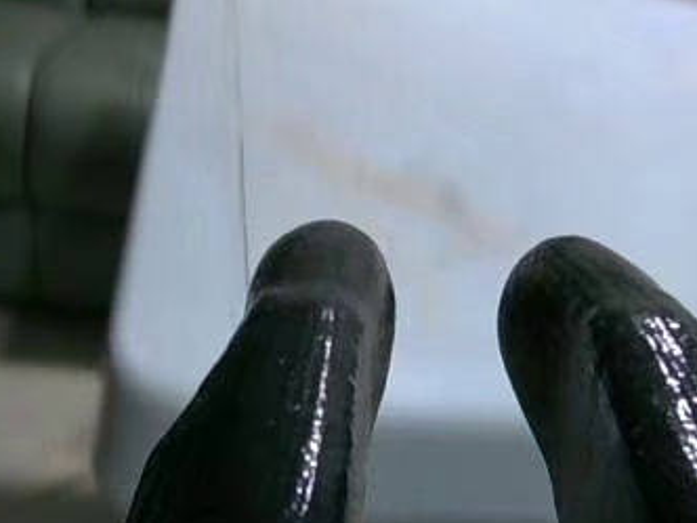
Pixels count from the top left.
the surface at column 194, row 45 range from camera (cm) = 42.3
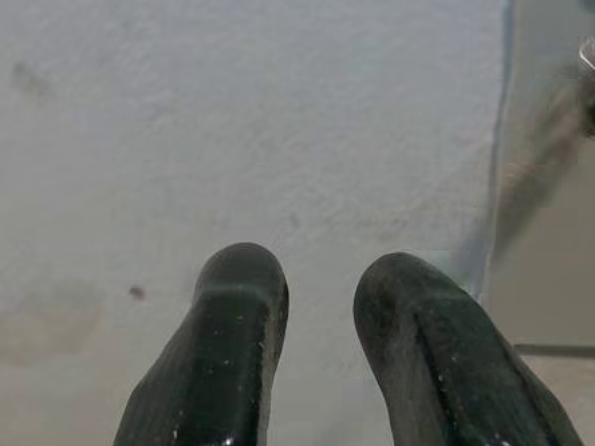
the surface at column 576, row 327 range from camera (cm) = 28.5
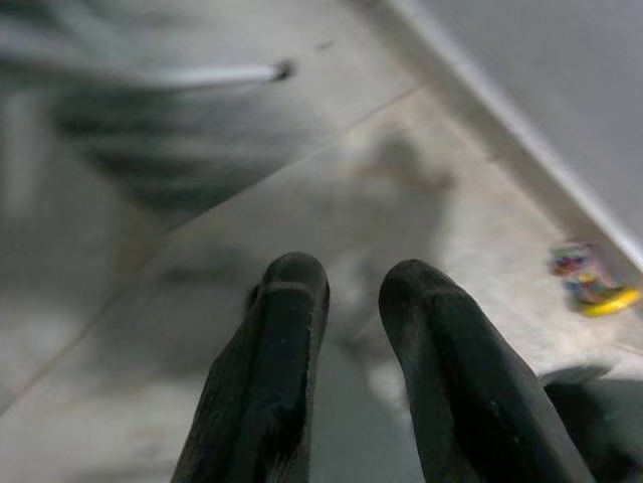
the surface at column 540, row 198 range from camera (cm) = 70.0
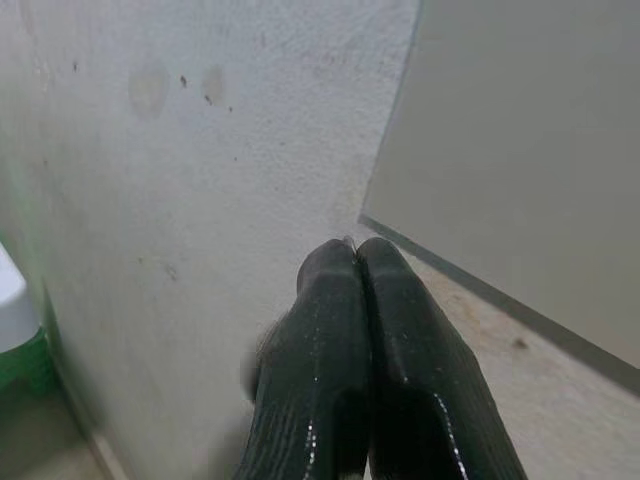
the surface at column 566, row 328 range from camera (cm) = 14.6
